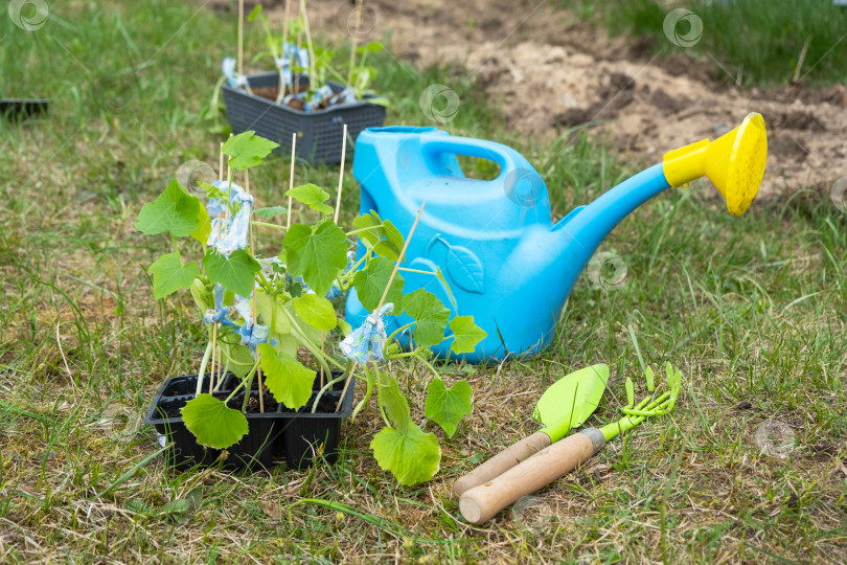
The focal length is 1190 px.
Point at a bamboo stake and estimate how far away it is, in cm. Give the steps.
Position in the image: (254, 290)
Endpoints: (246, 168), (262, 413)
Apparent size = sqrt((262 - 246)^2 + (413 - 168)^2) = 246 px
Real size ≈ 26.0 cm
Depth = focal length * real size / apparent size = 1190 * 26.0 / 246 = 125.8 cm
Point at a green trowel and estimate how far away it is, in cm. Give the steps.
Position in the image: (553, 420)
Endpoints: (456, 497), (608, 369)
Apparent size = sqrt((608 - 456)^2 + (497 - 369)^2) = 199 px
Real size ≈ 23.1 cm
Depth = focal length * real size / apparent size = 1190 * 23.1 / 199 = 138.1 cm
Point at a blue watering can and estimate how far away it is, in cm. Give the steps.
Position in the image: (517, 223)
Endpoints: (360, 248), (758, 185)
Apparent size = sqrt((758 - 360)^2 + (248 - 185)^2) = 403 px
Real size ≈ 49.8 cm
Depth = focal length * real size / apparent size = 1190 * 49.8 / 403 = 147.1 cm
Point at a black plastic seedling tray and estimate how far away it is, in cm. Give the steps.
Position in the image: (259, 432)
Endpoints: (144, 422), (339, 432)
Apparent size = sqrt((339 - 144)^2 + (432 - 422)^2) = 195 px
Real size ≈ 21.3 cm
Depth = focal length * real size / apparent size = 1190 * 21.3 / 195 = 130.0 cm
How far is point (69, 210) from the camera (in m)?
1.90
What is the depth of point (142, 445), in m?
1.35
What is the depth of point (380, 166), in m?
1.55
